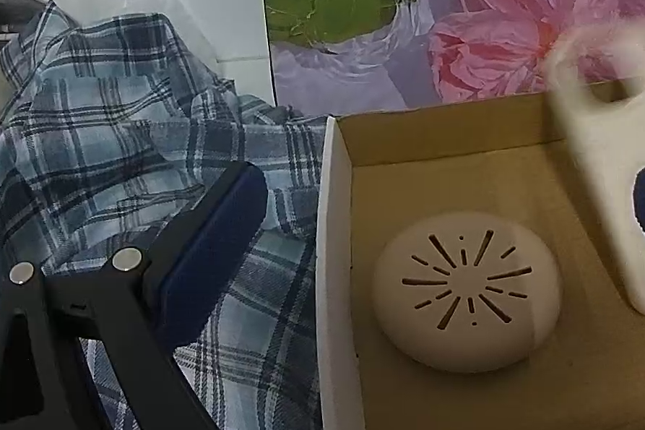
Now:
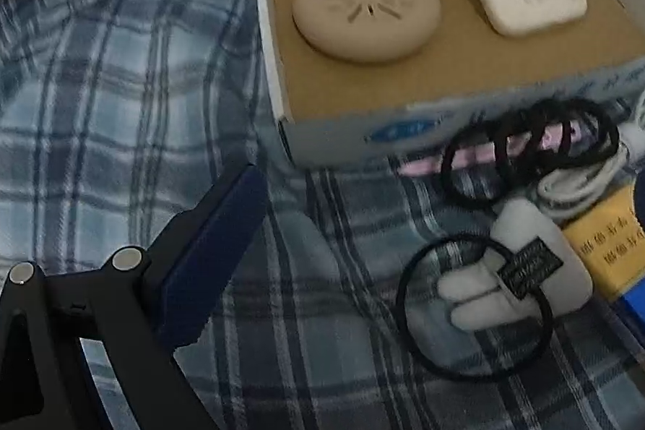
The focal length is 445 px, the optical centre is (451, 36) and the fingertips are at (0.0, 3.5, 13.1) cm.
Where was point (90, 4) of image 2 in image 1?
[142, 222]
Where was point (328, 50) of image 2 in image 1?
[415, 356]
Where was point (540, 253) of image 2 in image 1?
out of view
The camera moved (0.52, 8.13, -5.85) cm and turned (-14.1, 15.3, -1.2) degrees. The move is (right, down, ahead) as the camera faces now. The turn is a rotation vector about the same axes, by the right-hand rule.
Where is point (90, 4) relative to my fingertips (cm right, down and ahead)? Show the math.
Match in image 1: (142, 222)
Lens distortion: noticeable, but triangulation still works here
Corrected for the turn = (142, 222) rotated by (14.1, -15.3, 1.2) degrees = (-46, 125)
Disparity in x = -46 - 90 = -136 px
Pixels from centre = -46 - 451 = -497 px
Depth = (focal length × move right - pixels from centre × move ahead) / disparity = (445 × 0.52 - (-497) × (-5.85)) / (-136) = (231.4 - 2907.45) / (-136) = -2676.05 / (-136) = 19.7 cm
Right of the camera ≈ -21.2 cm
Down from the camera ≈ -1.8 cm
From the fingertips = (right, down, depth) - fingertips = (-21.2, -1.8, 19.7) - (0.0, 3.5, 13.1) = (-21.2, -5.3, 6.6) cm
Would closing now pinch that exact spot? no
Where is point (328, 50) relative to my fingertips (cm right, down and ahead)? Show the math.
Match in image 1: (415, 356)
Lens distortion: too large to triangulate
Estimated depth ≈ 21.6 cm
Right of the camera ≈ -6.2 cm
Down from the camera ≈ 0.7 cm
From the fingertips = (right, down, depth) - fingertips = (-6.2, 0.7, 21.6) - (0.0, 3.5, 13.1) = (-6.2, -2.8, 8.5) cm
Would closing now pinch that exact spot? no
